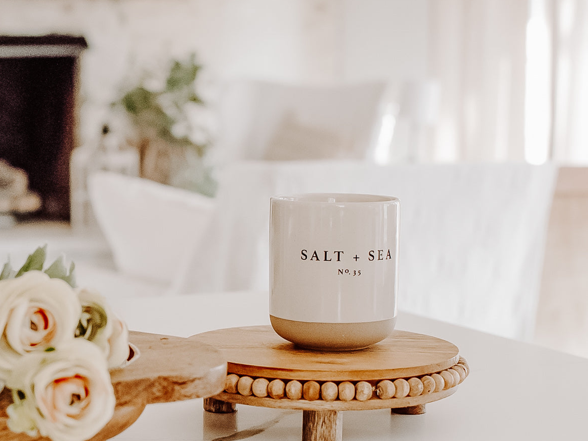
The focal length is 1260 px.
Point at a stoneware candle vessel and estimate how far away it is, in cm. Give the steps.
Position in the image: (333, 269)
Edges: (331, 349), (335, 193)
Size in the image = √((335 − 331)² + (349 − 193)²) = 156 px
Real size ≈ 10.4 cm
Distance from the camera = focal length × real size ÷ size in the image = 1260 × 10.4 ÷ 156 = 84.0 cm
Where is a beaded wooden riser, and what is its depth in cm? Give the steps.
Position in the image: (333, 377)
Edges: (204, 399), (466, 377)
Size in the image = √((466 − 204)² + (399 − 377)²) = 263 px
Real size ≈ 17.0 cm
Distance from the camera = focal length × real size ÷ size in the image = 1260 × 17.0 ÷ 263 = 81.4 cm
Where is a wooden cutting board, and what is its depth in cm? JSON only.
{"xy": [131, 395], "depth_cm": 70.3}
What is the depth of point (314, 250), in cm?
83.8
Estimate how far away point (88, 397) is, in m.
0.653
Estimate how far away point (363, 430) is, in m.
0.849
